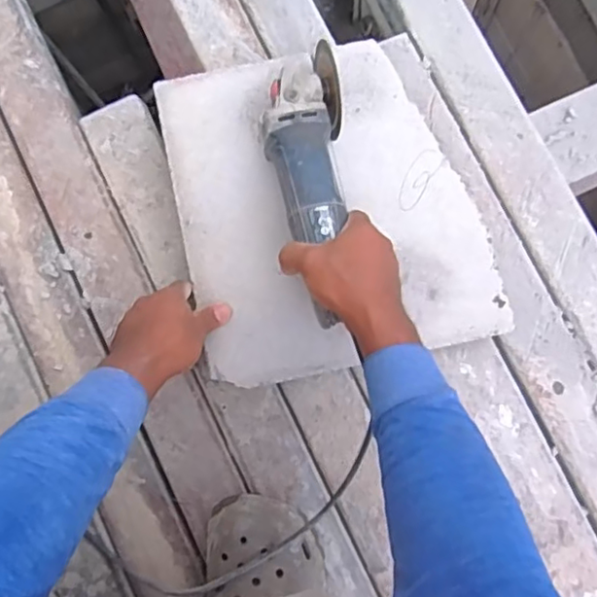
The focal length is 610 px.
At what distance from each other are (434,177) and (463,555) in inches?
15.95

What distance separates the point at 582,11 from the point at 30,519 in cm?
240.8

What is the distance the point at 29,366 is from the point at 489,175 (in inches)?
22.61

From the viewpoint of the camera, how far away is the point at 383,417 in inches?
18.33

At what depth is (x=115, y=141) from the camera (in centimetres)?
72.8

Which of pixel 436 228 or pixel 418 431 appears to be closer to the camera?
pixel 418 431

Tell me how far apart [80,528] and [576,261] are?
0.577m

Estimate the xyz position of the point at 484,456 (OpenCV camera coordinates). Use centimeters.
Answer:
(13.4, 11.3, 43.9)

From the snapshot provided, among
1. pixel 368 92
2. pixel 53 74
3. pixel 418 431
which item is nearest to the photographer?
pixel 418 431

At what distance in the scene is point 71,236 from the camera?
2.345 feet

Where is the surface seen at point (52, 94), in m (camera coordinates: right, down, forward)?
(-0.295, -0.245, 0.734)

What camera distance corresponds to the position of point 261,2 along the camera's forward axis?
29.44 inches

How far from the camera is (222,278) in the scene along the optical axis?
64.7 centimetres

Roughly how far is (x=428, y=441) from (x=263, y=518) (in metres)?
0.250

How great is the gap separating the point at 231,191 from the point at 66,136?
23.1 cm

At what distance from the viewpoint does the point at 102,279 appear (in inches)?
27.94

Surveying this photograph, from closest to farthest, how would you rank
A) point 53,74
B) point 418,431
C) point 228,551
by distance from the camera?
point 418,431 → point 228,551 → point 53,74

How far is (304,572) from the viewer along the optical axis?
61.9 cm

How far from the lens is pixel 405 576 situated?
1.387ft

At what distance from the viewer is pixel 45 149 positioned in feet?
2.392

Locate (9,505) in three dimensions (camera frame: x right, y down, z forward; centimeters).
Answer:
(-16.7, 11.9, 35.2)

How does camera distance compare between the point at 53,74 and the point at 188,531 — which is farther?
the point at 53,74
